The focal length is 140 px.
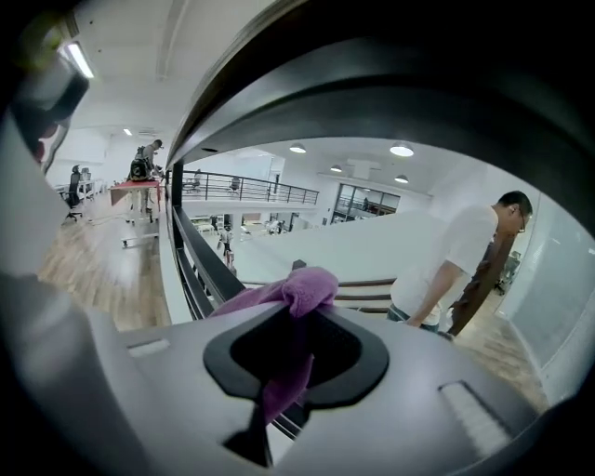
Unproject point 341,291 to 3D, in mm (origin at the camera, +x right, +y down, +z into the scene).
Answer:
(516, 713, 1626)

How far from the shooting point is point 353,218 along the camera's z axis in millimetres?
7640

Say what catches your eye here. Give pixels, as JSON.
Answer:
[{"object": "person", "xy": [456, 259]}, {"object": "cloth", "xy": [304, 290]}]

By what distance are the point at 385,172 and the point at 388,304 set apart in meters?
6.388

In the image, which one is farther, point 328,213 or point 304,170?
point 328,213

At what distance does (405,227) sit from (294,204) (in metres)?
6.396

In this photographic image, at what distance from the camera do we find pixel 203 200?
3.817m

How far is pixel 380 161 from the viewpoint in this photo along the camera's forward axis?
17.393ft

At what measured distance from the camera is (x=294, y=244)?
83.69 inches

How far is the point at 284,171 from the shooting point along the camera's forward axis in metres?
6.110

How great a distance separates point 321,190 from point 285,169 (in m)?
2.987

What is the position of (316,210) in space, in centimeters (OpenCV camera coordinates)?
(104.3, -149.6, 874.2)

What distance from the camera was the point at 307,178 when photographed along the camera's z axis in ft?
24.450

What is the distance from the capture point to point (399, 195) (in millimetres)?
5814

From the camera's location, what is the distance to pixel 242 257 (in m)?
3.272

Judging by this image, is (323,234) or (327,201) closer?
(323,234)

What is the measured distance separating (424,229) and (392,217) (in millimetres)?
329

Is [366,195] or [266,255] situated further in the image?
[366,195]
